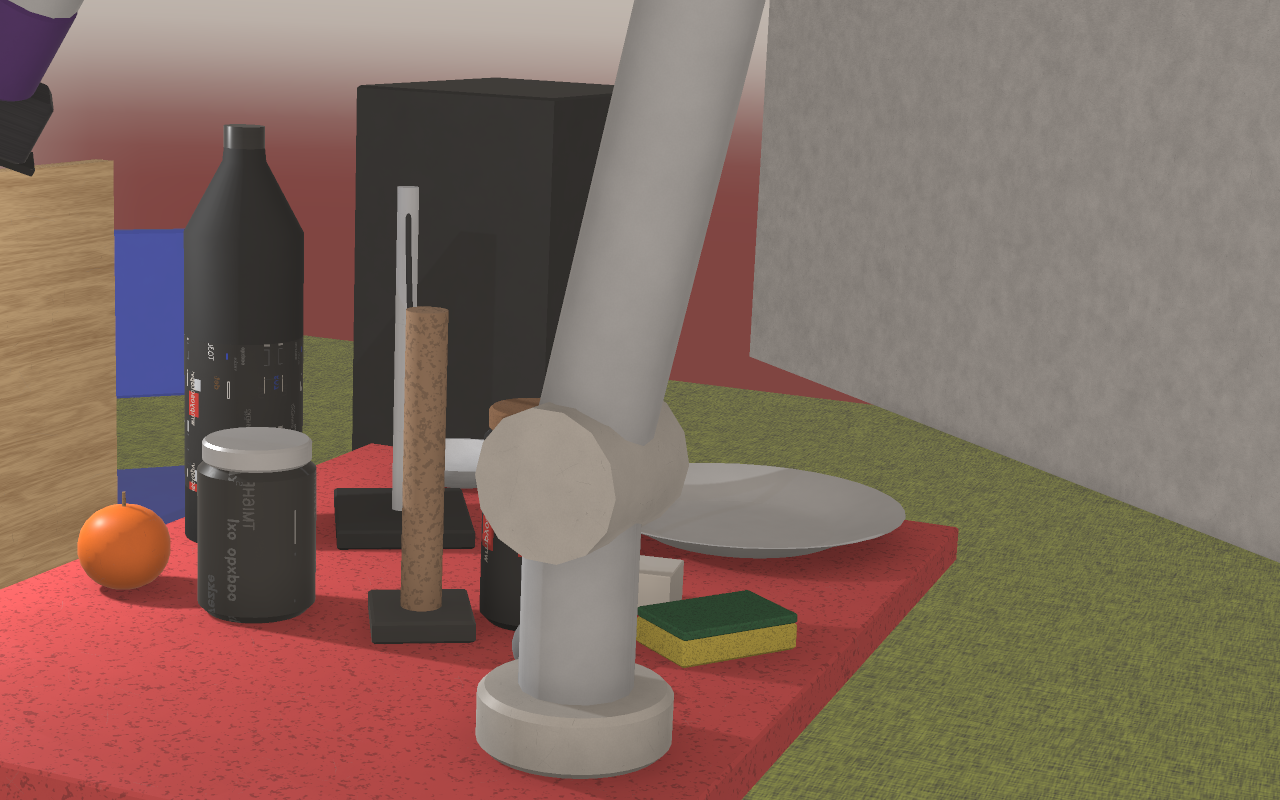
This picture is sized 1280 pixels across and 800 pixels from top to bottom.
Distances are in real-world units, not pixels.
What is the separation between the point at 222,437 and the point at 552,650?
0.341 metres

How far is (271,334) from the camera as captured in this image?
1.422 metres

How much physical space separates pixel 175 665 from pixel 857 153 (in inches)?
202.21

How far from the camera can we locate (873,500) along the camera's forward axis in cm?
159.4

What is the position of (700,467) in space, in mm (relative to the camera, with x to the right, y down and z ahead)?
(52, 58, 1670)

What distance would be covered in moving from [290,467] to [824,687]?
1.235ft

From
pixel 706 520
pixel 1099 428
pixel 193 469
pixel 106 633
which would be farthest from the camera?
pixel 1099 428

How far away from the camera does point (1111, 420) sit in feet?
16.708

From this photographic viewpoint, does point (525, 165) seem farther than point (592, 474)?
Yes

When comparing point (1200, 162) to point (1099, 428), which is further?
point (1099, 428)

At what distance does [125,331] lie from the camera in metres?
3.074

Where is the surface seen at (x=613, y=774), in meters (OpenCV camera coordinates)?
(-0.014, 0.205, 1.058)

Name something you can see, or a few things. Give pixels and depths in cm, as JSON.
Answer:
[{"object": "sponge", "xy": [716, 628], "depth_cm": 124.0}, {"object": "bottle", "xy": [241, 305], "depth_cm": 140.9}]

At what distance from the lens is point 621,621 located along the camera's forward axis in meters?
1.068

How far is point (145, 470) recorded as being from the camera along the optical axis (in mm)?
3133

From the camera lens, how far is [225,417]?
4.677 feet

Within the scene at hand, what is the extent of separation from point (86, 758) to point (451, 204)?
6.347 feet

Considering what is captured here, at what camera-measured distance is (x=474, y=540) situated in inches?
57.88
